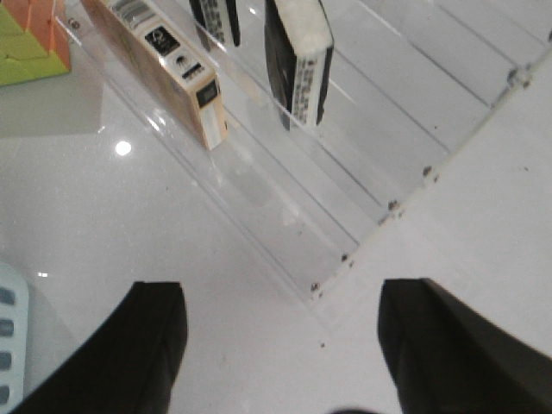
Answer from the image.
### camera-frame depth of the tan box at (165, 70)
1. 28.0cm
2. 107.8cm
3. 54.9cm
1. 28.0cm

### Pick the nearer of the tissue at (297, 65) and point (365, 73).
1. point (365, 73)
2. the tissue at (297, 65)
2. the tissue at (297, 65)

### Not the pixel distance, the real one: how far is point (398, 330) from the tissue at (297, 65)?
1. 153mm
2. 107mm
1. 153mm

